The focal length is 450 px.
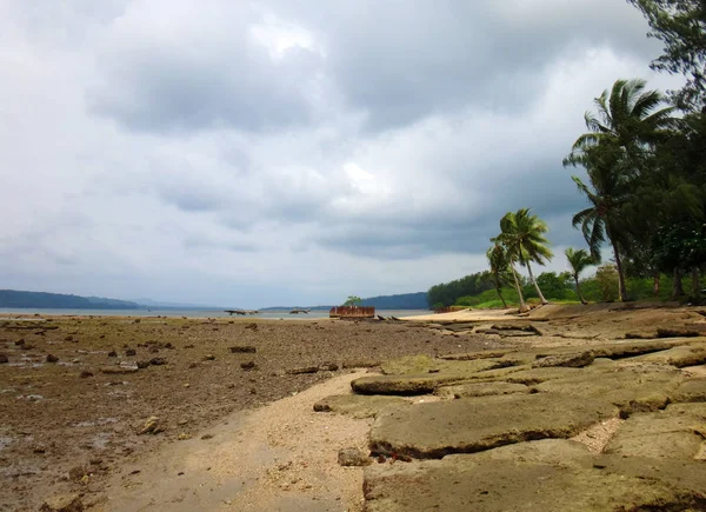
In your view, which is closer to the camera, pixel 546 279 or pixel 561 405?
pixel 561 405

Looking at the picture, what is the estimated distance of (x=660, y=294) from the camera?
3772 cm

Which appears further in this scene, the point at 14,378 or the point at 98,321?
the point at 98,321

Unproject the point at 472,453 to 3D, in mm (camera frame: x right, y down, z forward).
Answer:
(1091, 1806, 4086)

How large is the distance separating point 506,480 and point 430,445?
3.57 feet

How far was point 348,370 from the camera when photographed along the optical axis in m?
11.6

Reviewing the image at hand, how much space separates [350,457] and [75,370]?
10.9 meters

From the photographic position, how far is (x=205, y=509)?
4.03m

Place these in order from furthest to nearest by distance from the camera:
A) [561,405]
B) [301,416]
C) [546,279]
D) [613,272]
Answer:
[546,279], [613,272], [301,416], [561,405]

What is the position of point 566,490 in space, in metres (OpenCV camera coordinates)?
(1.42, 1.56, 2.97)

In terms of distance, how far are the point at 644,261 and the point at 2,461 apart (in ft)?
131

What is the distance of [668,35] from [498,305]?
1993 inches

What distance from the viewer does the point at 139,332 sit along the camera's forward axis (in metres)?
25.8

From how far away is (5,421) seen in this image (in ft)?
23.4

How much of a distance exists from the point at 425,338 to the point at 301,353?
350 inches

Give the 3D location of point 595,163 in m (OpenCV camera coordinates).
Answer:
(16.69, -6.39, 30.72)

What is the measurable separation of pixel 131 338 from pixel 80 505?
20.1 m

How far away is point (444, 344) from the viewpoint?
65.1ft

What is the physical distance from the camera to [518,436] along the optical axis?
430 centimetres

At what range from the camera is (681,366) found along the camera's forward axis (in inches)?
287

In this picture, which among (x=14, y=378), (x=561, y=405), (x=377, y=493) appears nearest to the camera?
(x=377, y=493)

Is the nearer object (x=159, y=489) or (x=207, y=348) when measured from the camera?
(x=159, y=489)

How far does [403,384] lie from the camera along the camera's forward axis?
7062mm
